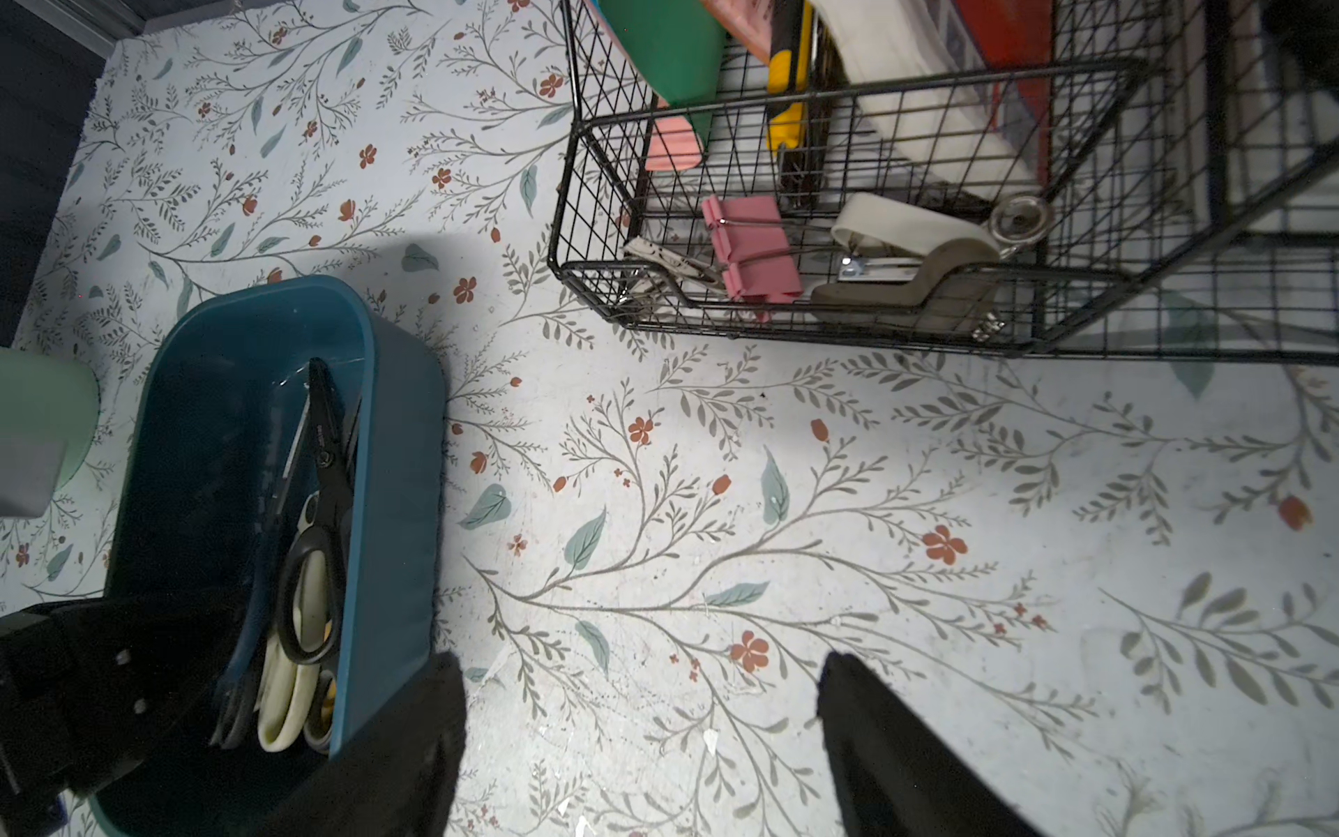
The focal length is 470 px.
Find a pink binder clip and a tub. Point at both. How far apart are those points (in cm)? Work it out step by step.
Pink binder clip: pixel (754, 245), depth ≈ 20.7 cm
Tub: pixel (395, 506), depth ≈ 21.8 cm
Difference in the image plane ≈ 19.8 cm
Depth difference = 21.8 - 20.7 = 1.1 cm
Total distance = √(difference in the image plane² + depth difference²) = √(19.8² + 1.1²) = 19.8 cm
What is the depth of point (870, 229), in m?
0.192
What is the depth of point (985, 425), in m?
0.196
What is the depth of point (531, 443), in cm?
25.8
